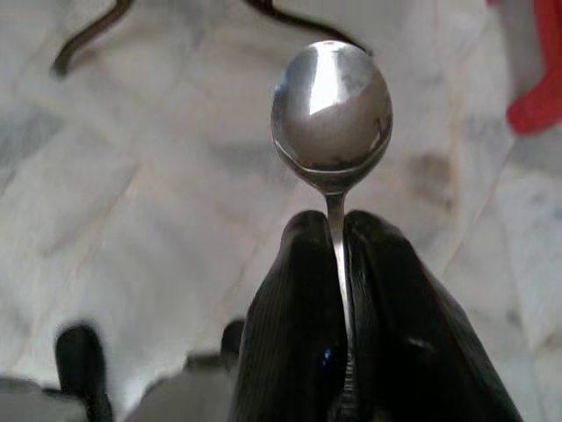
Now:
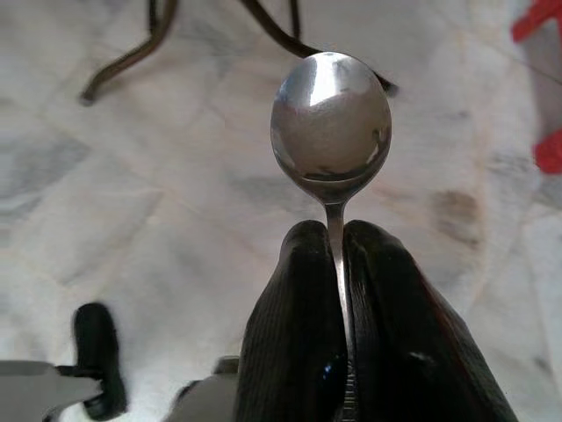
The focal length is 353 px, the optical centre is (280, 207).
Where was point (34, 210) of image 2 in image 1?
[9, 184]
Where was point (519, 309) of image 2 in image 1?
[491, 267]
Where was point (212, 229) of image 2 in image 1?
[190, 198]
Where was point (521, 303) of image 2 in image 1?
[493, 261]
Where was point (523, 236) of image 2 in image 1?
[496, 196]
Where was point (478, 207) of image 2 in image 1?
[452, 170]
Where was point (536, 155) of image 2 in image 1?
[509, 117]
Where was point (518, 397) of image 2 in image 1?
[489, 349]
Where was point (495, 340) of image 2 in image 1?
[469, 296]
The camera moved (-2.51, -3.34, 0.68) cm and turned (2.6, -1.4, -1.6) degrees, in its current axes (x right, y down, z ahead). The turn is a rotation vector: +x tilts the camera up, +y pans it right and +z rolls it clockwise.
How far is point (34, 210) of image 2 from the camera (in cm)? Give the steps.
Match in image 1: (9, 184)
Lens distortion: small
Corrected for the turn = (9, 184) rotated by (-2.6, 1.4, 1.6) degrees = (24, 193)
Disparity in y = 193 − 210 = -17 px
Pixels from centre = 193 − 207 = -14 px
Depth = (focal length × move down − pixels from centre × move ahead) / disparity = (353 × (-3.34) − (-14) × 0.68) / (-17) = (-1179.02 − (-9.52)) / (-17) = -1169.5 / (-17) = 68.8 cm
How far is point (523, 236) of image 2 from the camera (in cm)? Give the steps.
Match in image 1: (496, 196)
Lens distortion: small
Corrected for the turn = (496, 196) rotated by (-2.6, 1.4, 1.6) degrees = (508, 218)
Disparity in y = 218 − 236 = -18 px
Pixels from centre = 218 − 207 = 11 px
Depth = (focal length × move down − pixels from centre × move ahead) / disparity = (353 × (-3.34) − 11 × 0.68) / (-18) = (-1179.02 − 7.48) / (-18) = -1186.5 / (-18) = 65.9 cm
